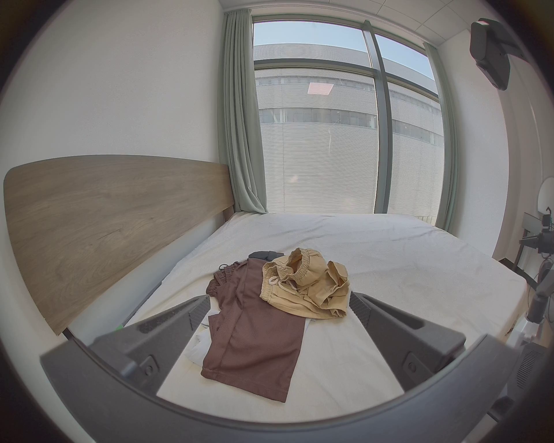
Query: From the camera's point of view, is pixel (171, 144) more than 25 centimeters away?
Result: yep
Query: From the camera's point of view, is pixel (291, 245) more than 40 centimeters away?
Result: yep
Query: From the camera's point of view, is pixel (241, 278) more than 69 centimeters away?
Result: nope
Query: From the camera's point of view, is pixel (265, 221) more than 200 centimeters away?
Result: nope
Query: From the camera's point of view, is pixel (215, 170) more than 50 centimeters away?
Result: yep
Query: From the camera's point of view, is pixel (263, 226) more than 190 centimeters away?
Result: nope
